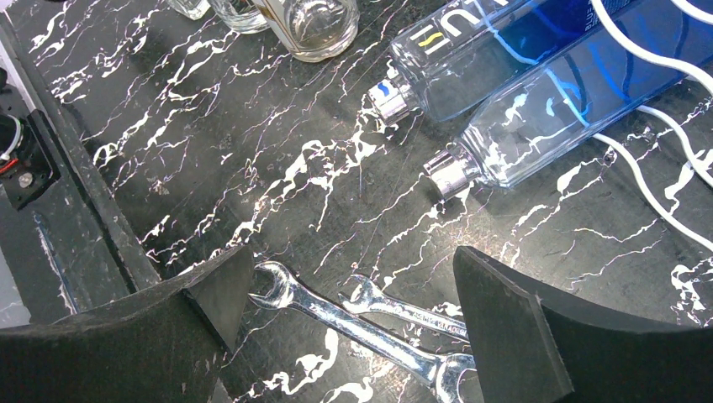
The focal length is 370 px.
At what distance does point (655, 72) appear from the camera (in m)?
0.231

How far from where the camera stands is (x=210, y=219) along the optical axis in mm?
373

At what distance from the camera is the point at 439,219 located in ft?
1.020

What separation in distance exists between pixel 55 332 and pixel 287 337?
0.917ft

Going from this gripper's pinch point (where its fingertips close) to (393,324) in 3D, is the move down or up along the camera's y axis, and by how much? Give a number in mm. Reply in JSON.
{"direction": "down", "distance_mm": 79}

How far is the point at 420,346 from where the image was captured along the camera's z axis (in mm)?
290

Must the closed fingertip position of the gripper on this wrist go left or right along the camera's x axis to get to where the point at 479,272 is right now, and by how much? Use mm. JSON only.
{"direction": "right", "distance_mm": 41}

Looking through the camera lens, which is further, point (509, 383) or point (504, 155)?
point (504, 155)

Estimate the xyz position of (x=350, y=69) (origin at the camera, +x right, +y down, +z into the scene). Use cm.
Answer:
(-0.7, -13.9, 37.1)

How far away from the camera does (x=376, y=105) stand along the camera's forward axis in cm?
28.5

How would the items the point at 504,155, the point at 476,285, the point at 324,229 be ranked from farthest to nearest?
the point at 324,229 → the point at 504,155 → the point at 476,285

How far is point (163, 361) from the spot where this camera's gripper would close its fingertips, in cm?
8.2

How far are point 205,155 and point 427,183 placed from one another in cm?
24.0

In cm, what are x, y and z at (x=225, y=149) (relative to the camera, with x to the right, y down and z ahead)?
(-14.0, -6.0, 38.9)

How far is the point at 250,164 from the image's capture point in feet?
1.233

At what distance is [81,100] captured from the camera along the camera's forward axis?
0.470 m

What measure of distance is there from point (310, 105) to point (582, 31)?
0.244 meters

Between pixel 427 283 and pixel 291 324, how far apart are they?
0.126 metres

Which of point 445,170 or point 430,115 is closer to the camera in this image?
point 445,170

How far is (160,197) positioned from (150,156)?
55 mm

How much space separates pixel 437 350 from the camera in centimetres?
28.7

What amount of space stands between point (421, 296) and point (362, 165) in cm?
12.9

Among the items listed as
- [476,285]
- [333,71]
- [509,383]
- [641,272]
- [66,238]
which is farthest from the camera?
[66,238]

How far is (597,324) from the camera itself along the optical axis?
66 mm

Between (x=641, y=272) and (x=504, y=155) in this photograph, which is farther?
(x=641, y=272)

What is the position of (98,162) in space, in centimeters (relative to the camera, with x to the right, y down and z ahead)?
(-31.1, -5.2, 43.5)

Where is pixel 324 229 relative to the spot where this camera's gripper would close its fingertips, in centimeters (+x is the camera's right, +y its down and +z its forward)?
(-2.8, 0.3, 18.7)
